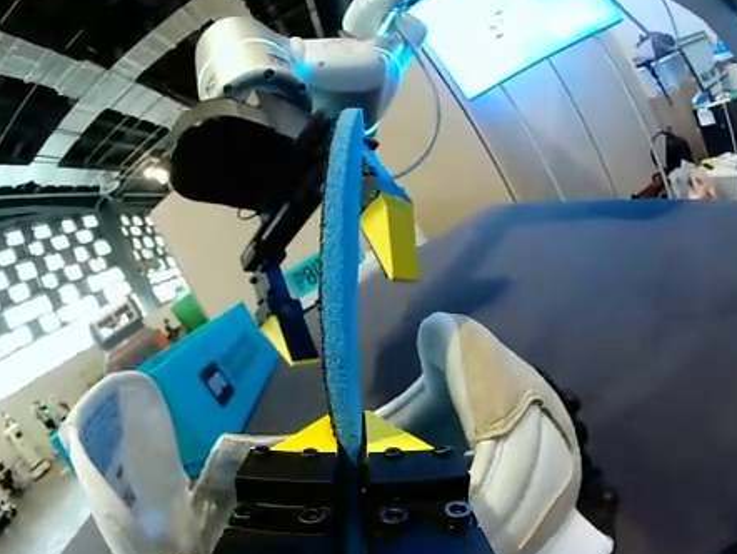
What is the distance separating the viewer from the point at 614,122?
1888mm

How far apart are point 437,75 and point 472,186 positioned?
72.3cm

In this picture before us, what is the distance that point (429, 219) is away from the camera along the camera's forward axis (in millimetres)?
2141

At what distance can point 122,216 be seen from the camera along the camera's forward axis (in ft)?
23.093

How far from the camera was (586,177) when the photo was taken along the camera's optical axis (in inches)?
79.76

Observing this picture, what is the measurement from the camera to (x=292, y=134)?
0.211m

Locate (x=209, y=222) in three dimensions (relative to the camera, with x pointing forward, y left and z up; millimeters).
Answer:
(2359, 1153, 396)

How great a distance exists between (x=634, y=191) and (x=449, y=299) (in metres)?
2.492

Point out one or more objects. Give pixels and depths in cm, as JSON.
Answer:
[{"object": "sneaker", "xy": [497, 436], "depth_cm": 8.2}, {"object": "insole", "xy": [345, 271], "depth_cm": 8.8}]

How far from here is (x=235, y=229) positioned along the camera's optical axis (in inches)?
92.63

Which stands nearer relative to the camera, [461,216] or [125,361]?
[461,216]

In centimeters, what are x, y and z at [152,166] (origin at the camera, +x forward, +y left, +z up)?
(704.8, 517.0, 269.5)

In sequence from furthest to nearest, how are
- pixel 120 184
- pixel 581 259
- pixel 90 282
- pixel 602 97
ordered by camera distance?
pixel 120 184, pixel 90 282, pixel 602 97, pixel 581 259

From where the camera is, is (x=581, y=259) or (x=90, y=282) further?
(x=90, y=282)

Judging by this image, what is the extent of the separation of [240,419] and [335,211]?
443mm

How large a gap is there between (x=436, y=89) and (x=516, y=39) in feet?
2.064

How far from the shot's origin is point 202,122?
6.74 inches

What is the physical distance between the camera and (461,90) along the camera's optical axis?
1.708m
